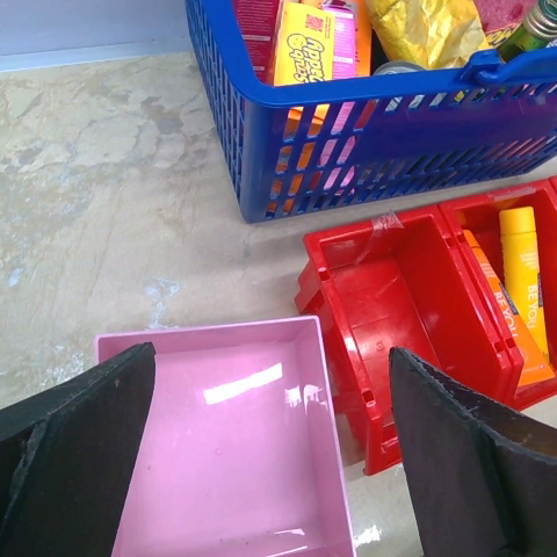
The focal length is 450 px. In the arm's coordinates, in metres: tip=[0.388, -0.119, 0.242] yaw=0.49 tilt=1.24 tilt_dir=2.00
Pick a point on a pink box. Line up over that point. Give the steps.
Pink box: at (237, 475)
Where the gripper would land: (232, 420)
Gap right in the picture ≈ 0.006 m
Gap up in the picture ≈ -0.040 m
Picture right, in the arm's axes = (cos(yaw), sin(yaw)) = (cos(0.49), sin(0.49)) = (0.882, 0.471)
Picture up, in the arm's axes = (-sin(yaw), cos(yaw)) = (-0.471, 0.882)
Move = gap right × picture right + gap up × picture up = 0.006 × (0.882, 0.471) + (-0.040) × (-0.471, 0.882) = (0.024, -0.032) m
Target = tip + move = (0.388, -0.119) + (0.024, -0.032) = (0.412, -0.151) m
Distance to move = √(0.024² + (-0.032)²) = 0.040 m
Lined up before the move (within 0.02 m)? 0.040 ≥ 0.02, so no
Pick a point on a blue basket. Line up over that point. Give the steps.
Blue basket: at (490, 118)
Where the gripper would land: (232, 420)
Gap right in the picture ≈ 0.171 m
Gap up in the picture ≈ 0.201 m
Picture right, in the arm's axes = (cos(yaw), sin(yaw)) = (cos(0.49), sin(0.49)) = (0.882, 0.471)
Picture up, in the arm's axes = (-sin(yaw), cos(yaw)) = (-0.471, 0.882)
Move = gap right × picture right + gap up × picture up = 0.171 × (0.882, 0.471) + 0.201 × (-0.471, 0.882) = (0.056, 0.258) m
Target = tip + move = (0.388, -0.119) + (0.056, 0.258) = (0.444, 0.139) m
Distance to move = √(0.056² + 0.258²) = 0.264 m
Lined up before the move (within 0.02 m)? 0.264 ≥ 0.02, so no
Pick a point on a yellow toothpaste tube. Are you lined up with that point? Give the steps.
Yellow toothpaste tube: at (515, 221)
Where the gripper would land: (232, 420)
Gap right in the picture ≈ 0.237 m
Gap up in the picture ≈ 0.165 m
Picture right, in the arm's axes = (cos(yaw), sin(yaw)) = (cos(0.49), sin(0.49)) = (0.882, 0.471)
Picture up, in the arm's axes = (-sin(yaw), cos(yaw)) = (-0.471, 0.882)
Move = gap right × picture right + gap up × picture up = 0.237 × (0.882, 0.471) + 0.165 × (-0.471, 0.882) = (0.131, 0.257) m
Target = tip + move = (0.388, -0.119) + (0.131, 0.257) = (0.519, 0.138) m
Distance to move = √(0.131² + 0.257²) = 0.288 m
Lined up (within 0.02 m)? 0.288 ≥ 0.02, so no
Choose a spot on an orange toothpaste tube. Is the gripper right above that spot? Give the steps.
Orange toothpaste tube: at (536, 370)
Where the gripper would land: (232, 420)
Gap right in the picture ≈ 0.246 m
Gap up in the picture ≈ 0.039 m
Picture right, in the arm's axes = (cos(yaw), sin(yaw)) = (cos(0.49), sin(0.49)) = (0.882, 0.471)
Picture up, in the arm's axes = (-sin(yaw), cos(yaw)) = (-0.471, 0.882)
Move = gap right × picture right + gap up × picture up = 0.246 × (0.882, 0.471) + 0.039 × (-0.471, 0.882) = (0.199, 0.150) m
Target = tip + move = (0.388, -0.119) + (0.199, 0.150) = (0.587, 0.031) m
Distance to move = √(0.199² + 0.150²) = 0.249 m
Lined up (within 0.02 m)? 0.249 ≥ 0.02, so no
